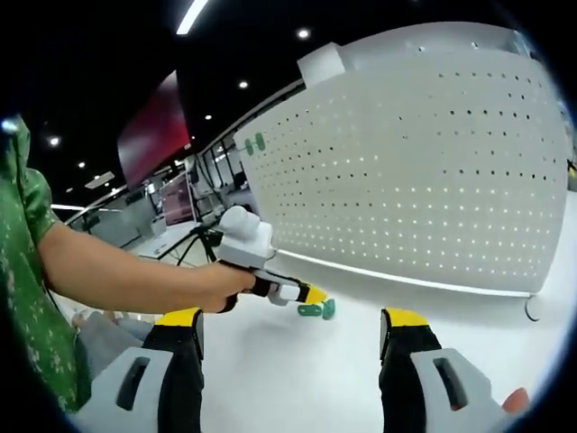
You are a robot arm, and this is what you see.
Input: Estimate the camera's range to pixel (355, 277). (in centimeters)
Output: 36.7cm.
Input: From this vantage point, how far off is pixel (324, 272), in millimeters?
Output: 418mm.
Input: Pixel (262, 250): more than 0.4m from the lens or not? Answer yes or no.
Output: No.
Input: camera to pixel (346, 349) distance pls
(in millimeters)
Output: 223mm.
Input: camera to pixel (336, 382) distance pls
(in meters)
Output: 0.176m.
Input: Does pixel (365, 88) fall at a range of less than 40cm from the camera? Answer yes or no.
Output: Yes.
